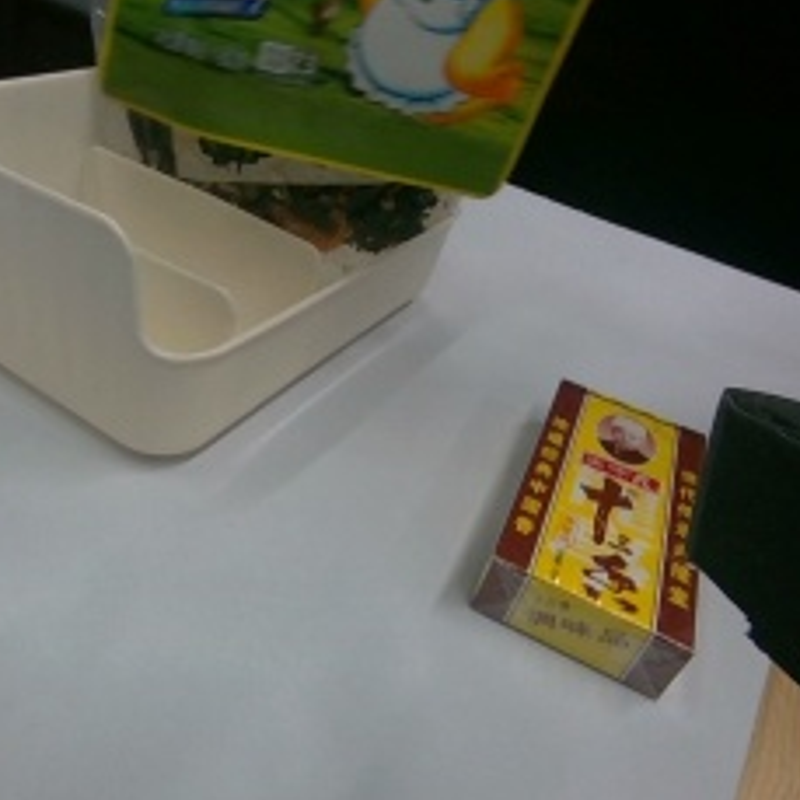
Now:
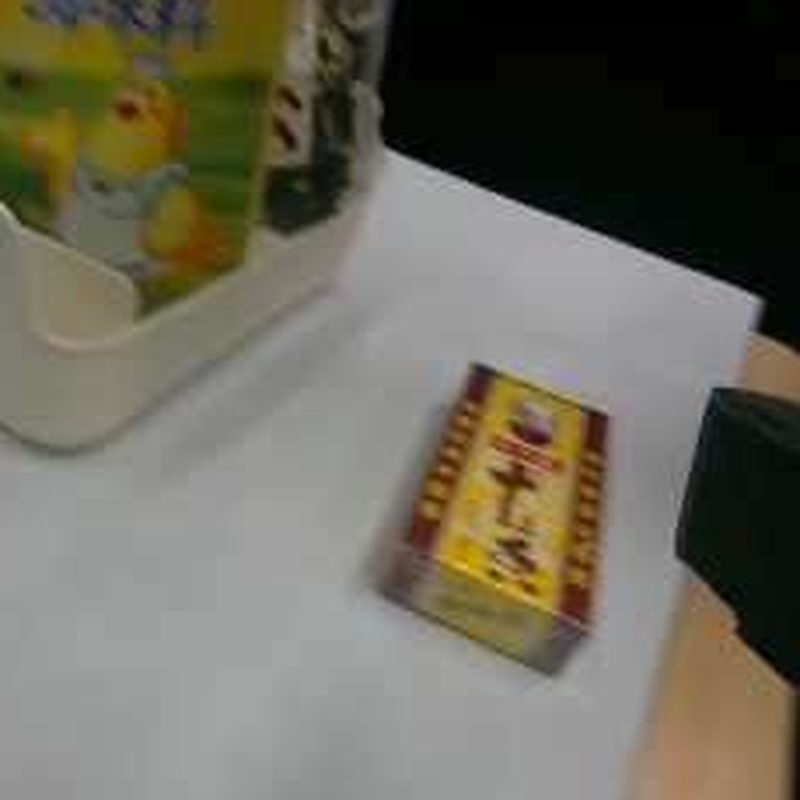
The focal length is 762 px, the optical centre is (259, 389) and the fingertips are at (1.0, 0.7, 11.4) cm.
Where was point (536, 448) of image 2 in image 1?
[629, 466]
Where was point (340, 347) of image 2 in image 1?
[427, 363]
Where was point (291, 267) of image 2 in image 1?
[377, 283]
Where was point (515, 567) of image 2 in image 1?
[612, 585]
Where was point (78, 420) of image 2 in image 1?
[179, 430]
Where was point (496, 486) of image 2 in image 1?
[591, 503]
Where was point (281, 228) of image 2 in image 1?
[368, 246]
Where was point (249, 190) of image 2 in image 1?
[338, 209]
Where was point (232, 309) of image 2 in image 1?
[321, 323]
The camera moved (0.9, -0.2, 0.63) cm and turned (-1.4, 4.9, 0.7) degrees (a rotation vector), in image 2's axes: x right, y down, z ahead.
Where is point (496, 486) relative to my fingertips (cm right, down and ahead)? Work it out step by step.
Same point in image 1: (591, 503)
Lens distortion: small
Without the rotation = (591, 503) rotated by (1.4, -4.9, -0.7) degrees = (516, 477)
Shift in x = 516 - 496 = 20 px
Pixels from centre = 516 - 259 = 257 px
Depth = (focal length · move right - pixels from centre · move ahead) / shift = (762 · 0.9 - 257 · 0.63) / 20 = (685.8 - 161.91) / 20 = 523.89 / 20 = 26.2 cm
Right of the camera = (x - centre x) · depth / focal length = (496 - 259) · 26.2 / 762 = 8.1 cm
Down from the camera = (y - centre y) · depth / focal length = (486 - 389) · 26.2 / 762 = 3.3 cm
From the fingertips = (right, down, depth) - fingertips = (8.1, 3.3, 26.2) - (1.0, 0.7, 11.4) = (7.1, 2.6, 14.8) cm
If I closed now, would that point be between the fingertips? no
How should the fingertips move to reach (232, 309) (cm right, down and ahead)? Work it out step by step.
Same point in image 1: (321, 323)
Lens distortion: small
Without the rotation = (321, 323) rotated by (1.4, -4.9, -0.7) degrees = (255, 304)
Shift in x = 255 - 232 = 23 px
Pixels from centre = 255 - 259 = -4 px
Depth = (focal length · move right - pixels from centre · move ahead) / shift = (762 · 0.9 - (-4) · 0.63) / 23 = (685.8 - (-2.52)) / 23 = 688.32 / 23 = 29.9 cm
Right of the camera = (x - centre x) · depth / focal length = (232 - 259) · 29.9 / 762 = -1.1 cm
Down from the camera = (y - centre y) · depth / focal length = (309 - 389) · 29.9 / 762 = -3.1 cm
From the fingertips = (right, down, depth) - fingertips = (-1.1, -3.1, 29.9) - (1.0, 0.7, 11.4) = (-2.1, -3.8, 18.5) cm
If I closed now, would that point be between the fingertips? no
